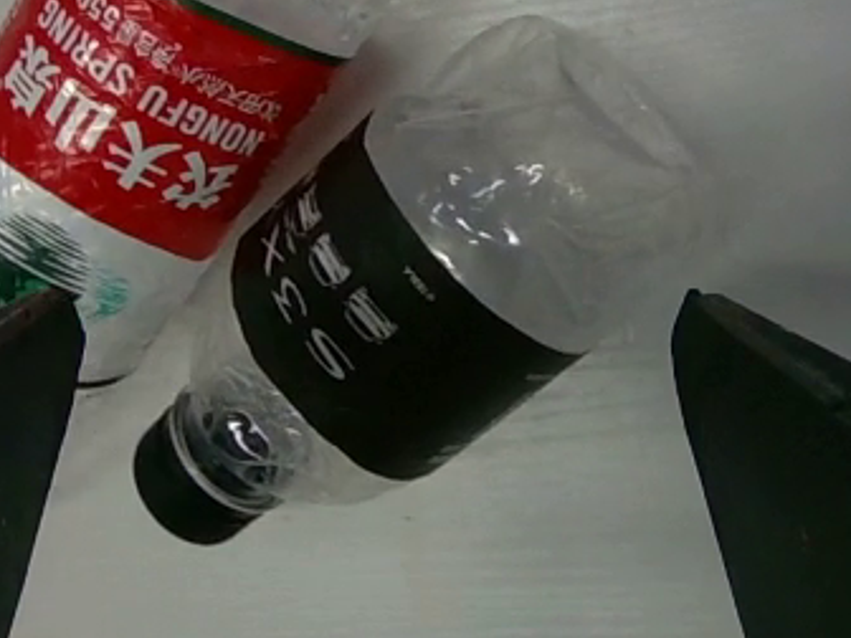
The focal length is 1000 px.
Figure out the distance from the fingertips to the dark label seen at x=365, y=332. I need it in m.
About 0.024m.
